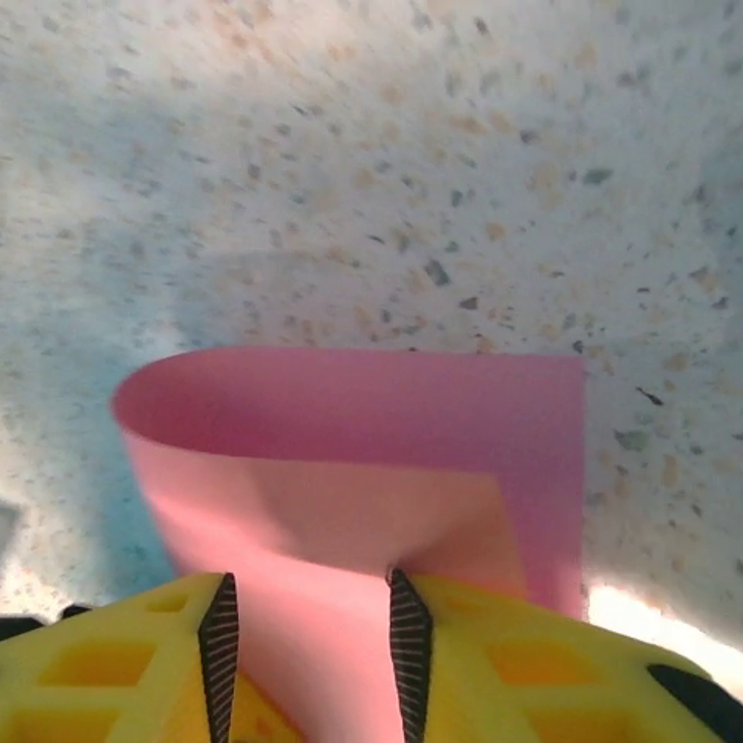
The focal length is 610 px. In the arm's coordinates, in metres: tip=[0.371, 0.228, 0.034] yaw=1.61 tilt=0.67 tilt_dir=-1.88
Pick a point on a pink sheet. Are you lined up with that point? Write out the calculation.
Pink sheet: pixel (301, 471)
Where the gripper would land if lowered straight down: (396, 535)
Error right in the image ≈ -0.021 m
Error up in the image ≈ 0.009 m
Image right, in the arm's axes = (cos(yaw), sin(yaw)) = (cos(1.61), sin(1.61)) = (-0.039, 0.999)
Image up, in the arm's axes = (-sin(yaw), cos(yaw)) = (-0.999, -0.039)
Move = error right × image right + error up × image up = -0.021 × (-0.039, 0.999) + 0.009 × (-0.999, -0.039) = (-0.008, -0.021) m
Goal = tip + move = (0.371, 0.228) + (-0.008, -0.021) = (0.363, 0.207) m
Distance to move = √((-0.008)² + (-0.021)²) = 0.022 m
Lined up (within 0.02 m)? 0.022 ≥ 0.02, so no
